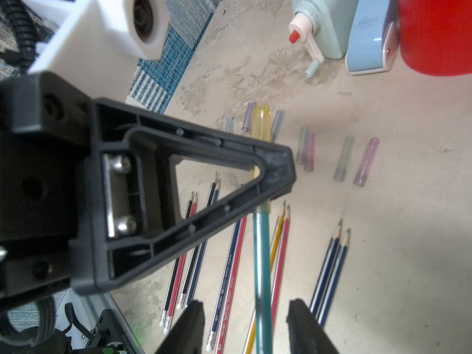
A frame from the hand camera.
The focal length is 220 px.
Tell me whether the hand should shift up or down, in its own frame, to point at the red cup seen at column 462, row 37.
Up

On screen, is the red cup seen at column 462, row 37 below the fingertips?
No

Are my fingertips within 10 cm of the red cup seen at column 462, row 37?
No

